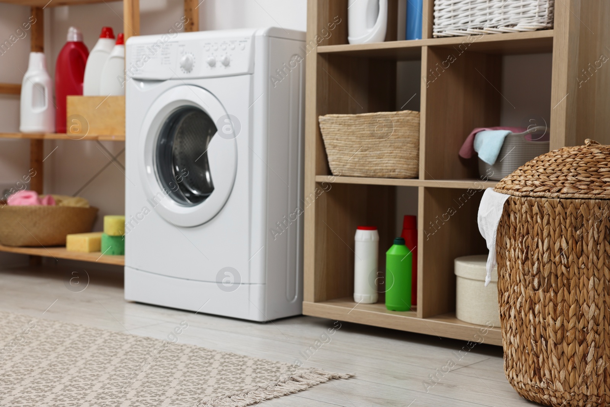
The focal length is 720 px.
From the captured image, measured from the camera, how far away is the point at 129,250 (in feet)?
7.95

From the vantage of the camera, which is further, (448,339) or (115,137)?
(115,137)

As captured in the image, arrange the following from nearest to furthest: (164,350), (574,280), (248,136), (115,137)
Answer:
1. (574,280)
2. (164,350)
3. (248,136)
4. (115,137)

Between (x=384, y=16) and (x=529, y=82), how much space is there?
1.60ft

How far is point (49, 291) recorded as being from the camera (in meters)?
2.66

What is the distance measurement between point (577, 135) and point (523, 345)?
596 mm

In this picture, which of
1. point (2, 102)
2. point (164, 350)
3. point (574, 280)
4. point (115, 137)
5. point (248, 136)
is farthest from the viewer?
point (2, 102)

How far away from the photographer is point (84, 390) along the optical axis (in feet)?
4.77

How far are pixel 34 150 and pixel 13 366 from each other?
1896 millimetres

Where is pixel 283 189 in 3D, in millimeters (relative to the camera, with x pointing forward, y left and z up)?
(2164, 66, 44)

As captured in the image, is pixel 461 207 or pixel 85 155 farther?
pixel 85 155

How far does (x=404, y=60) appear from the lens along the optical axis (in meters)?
2.31

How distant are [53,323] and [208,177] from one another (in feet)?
2.13

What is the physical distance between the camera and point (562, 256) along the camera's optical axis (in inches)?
52.2

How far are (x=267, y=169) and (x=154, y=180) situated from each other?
1.42 ft

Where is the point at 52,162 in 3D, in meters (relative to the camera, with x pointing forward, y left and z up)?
(3.39, 1.19, 0.19)

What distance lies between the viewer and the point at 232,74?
7.01 ft

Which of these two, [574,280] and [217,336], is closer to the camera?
[574,280]

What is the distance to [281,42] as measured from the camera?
6.99ft

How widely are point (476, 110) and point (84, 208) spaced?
1.72m

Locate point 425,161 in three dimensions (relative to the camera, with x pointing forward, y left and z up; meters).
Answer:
(1.88, -0.31, 0.11)

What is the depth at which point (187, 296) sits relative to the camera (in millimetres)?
2281

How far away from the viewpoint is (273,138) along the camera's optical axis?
6.95ft
